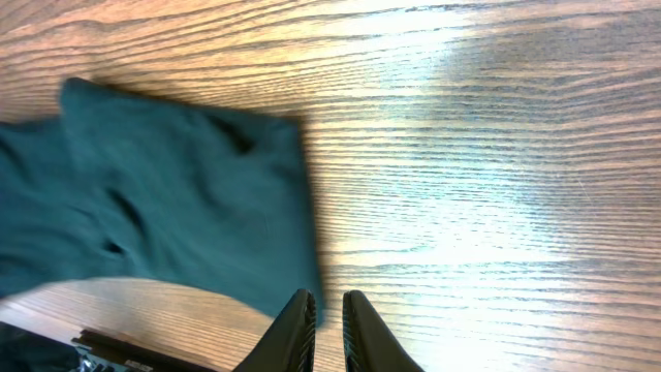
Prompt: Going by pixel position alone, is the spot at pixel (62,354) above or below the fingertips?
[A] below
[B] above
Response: A

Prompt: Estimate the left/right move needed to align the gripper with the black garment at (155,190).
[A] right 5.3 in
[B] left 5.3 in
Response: B

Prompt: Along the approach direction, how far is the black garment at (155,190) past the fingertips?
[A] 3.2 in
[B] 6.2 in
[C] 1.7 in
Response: B

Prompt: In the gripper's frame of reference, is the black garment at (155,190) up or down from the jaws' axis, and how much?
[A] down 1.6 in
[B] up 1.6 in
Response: A

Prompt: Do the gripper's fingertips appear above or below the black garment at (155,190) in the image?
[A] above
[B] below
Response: B

